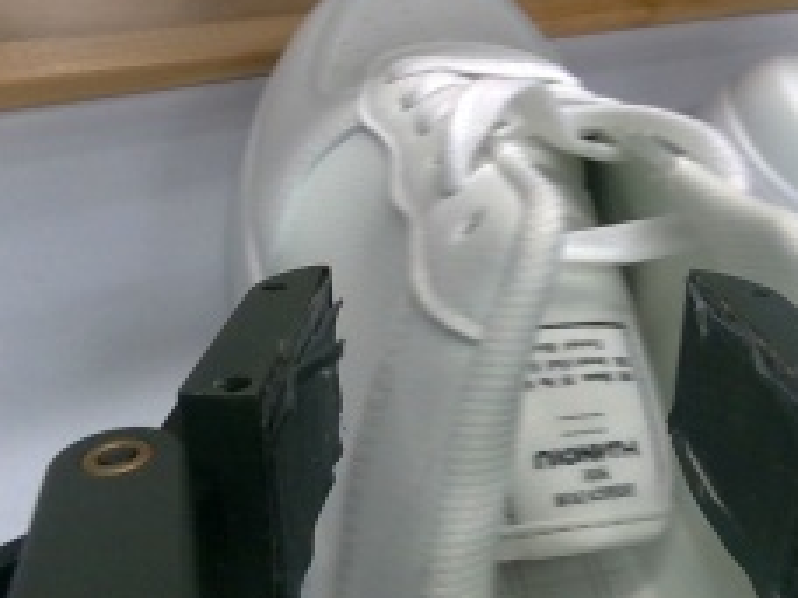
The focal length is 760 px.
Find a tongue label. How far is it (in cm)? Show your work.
Location: (589, 487)
Endpoints: (584, 326), (584, 550)
Apparent span = 550 - 326 = 224 px
Actual span ≈ 4.4 cm
Distance = focal length · actual span / apparent span = 760 · 4.4 / 224 = 14.9 cm
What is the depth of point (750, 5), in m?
0.40
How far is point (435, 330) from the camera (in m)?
0.11
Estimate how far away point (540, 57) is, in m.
0.21
